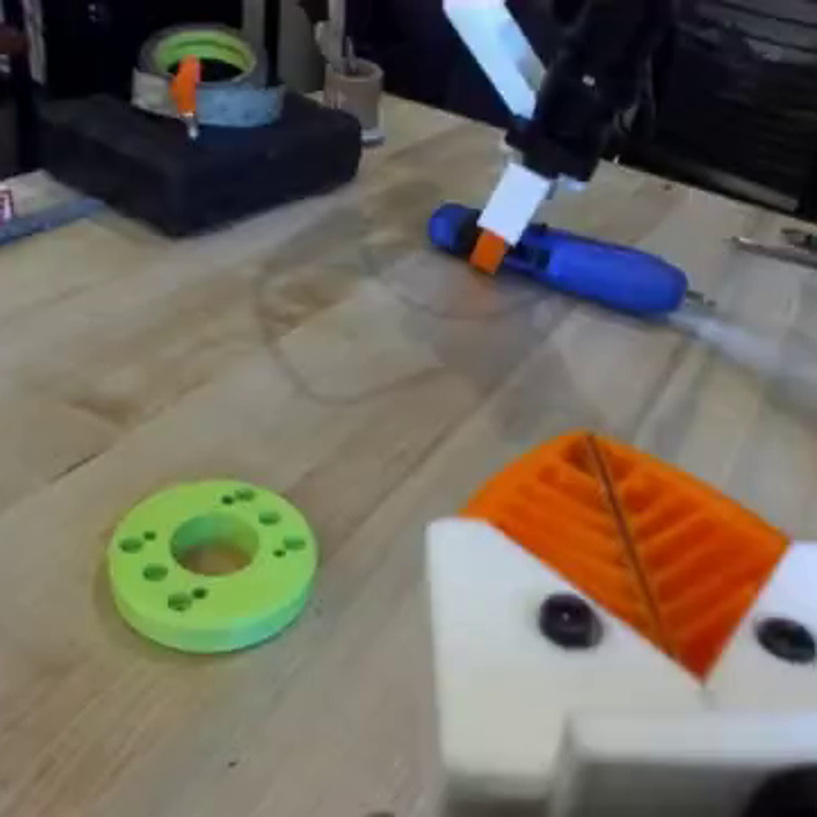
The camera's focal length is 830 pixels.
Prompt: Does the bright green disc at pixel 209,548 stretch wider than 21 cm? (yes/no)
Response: no

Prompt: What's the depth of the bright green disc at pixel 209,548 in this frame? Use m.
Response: 0.376 m

